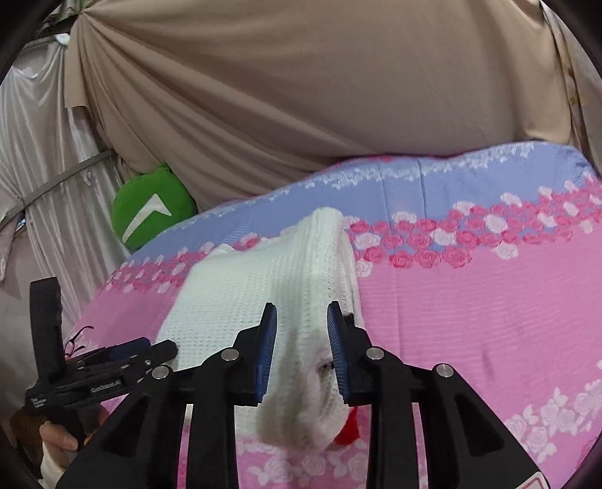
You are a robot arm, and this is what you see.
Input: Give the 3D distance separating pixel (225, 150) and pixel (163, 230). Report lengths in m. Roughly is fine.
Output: 0.36 m
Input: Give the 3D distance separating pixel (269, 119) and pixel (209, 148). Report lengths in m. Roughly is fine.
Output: 0.22 m
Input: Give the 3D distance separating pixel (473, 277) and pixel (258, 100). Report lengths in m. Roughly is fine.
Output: 0.54 m
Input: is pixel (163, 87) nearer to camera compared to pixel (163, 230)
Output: Yes
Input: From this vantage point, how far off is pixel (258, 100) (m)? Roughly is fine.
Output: 0.45 m
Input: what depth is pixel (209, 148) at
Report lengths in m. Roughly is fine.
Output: 0.60 m
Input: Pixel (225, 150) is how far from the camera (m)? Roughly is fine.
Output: 0.60 m
